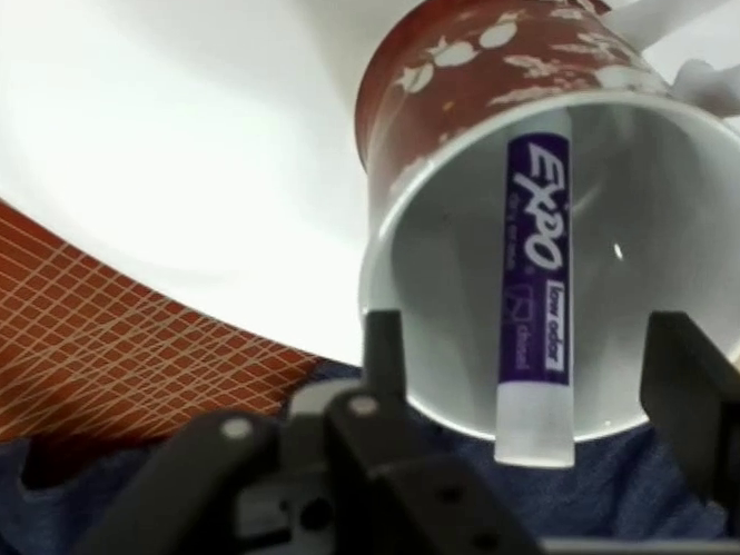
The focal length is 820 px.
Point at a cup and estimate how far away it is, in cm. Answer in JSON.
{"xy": [513, 49], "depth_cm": 17.9}
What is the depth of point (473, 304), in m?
0.212
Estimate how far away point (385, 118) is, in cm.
20.5
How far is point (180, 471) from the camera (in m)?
0.107
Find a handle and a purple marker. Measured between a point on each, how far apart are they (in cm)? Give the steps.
Handle: pixel (736, 91), depth ≈ 16.6 cm
Purple marker: pixel (532, 388), depth ≈ 18.2 cm
Difference across the image ≈ 7.3 cm
Depth difference = 18.2 - 16.6 = 1.6 cm
Straight-line distance = √(difference across the image² + depth difference²) = √(7.3² + 1.6²) = 7.5 cm
